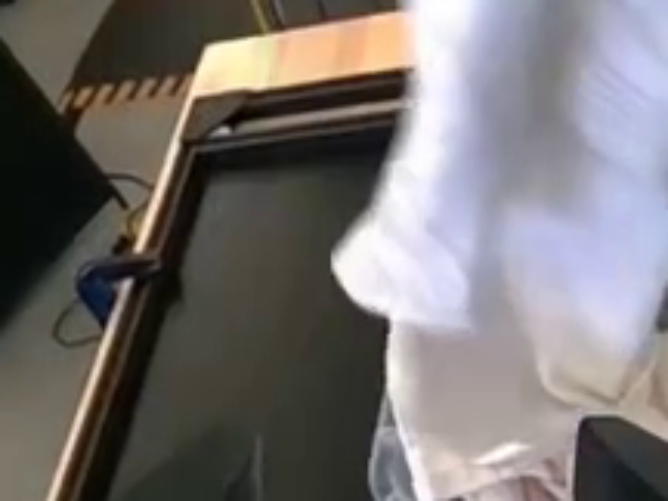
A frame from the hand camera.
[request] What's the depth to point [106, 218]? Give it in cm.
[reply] 234.4
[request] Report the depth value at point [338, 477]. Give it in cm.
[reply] 66.8
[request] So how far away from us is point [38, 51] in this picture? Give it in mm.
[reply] 2938
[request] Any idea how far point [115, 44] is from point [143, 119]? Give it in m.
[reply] 0.399
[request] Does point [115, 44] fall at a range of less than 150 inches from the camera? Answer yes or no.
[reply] Yes
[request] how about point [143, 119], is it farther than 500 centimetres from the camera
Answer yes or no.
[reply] No
